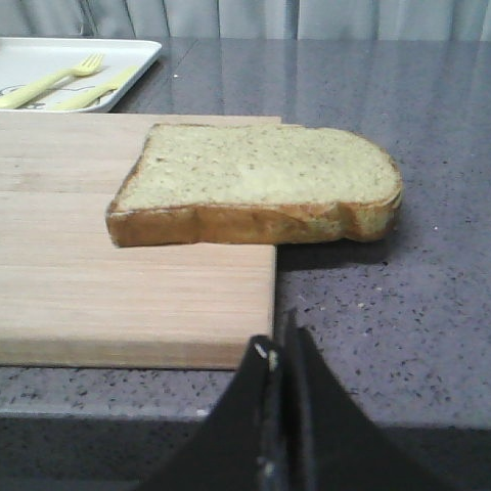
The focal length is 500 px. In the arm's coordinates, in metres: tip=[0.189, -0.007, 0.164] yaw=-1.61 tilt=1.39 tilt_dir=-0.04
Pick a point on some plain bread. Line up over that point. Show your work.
Plain bread: pixel (256, 183)
Spot straight below the gripper: below the image
Error right in the image ≈ -0.013 m
Error up in the image ≈ 0.146 m
Image right, in the arm's axes = (cos(yaw), sin(yaw)) = (cos(-1.61), sin(-1.61)) = (-0.039, -0.999)
Image up, in the arm's axes = (-sin(yaw), cos(yaw)) = (0.999, -0.039)
Move = error right × image right + error up × image up = -0.013 × (-0.039, -0.999) + 0.146 × (0.999, -0.039) = (0.146, 0.007) m
Target = tip + move = (0.189, -0.007) + (0.146, 0.007) = (0.335, 0.000) m
Distance to move = √(0.146² + 0.007²) = 0.146 m
Lined up before the move (within 0.02 m)? 0.146 ≥ 0.02, so no
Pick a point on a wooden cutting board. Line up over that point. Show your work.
Wooden cutting board: pixel (72, 257)
Spot straight below the gripper: below the image
Error right in the image ≈ -0.094 m
Error up in the image ≈ 0.104 m
Image right, in the arm's axes = (cos(yaw), sin(yaw)) = (cos(-1.61), sin(-1.61)) = (-0.039, -0.999)
Image up, in the arm's axes = (-sin(yaw), cos(yaw)) = (0.999, -0.039)
Move = error right × image right + error up × image up = -0.094 × (-0.039, -0.999) + 0.104 × (0.999, -0.039) = (0.108, 0.090) m
Target = tip + move = (0.189, -0.007) + (0.108, 0.090) = (0.297, 0.083) m
Distance to move = √(0.108² + 0.090²) = 0.141 m
Lined up before the move (within 0.02 m)? 0.141 ≥ 0.02, so no
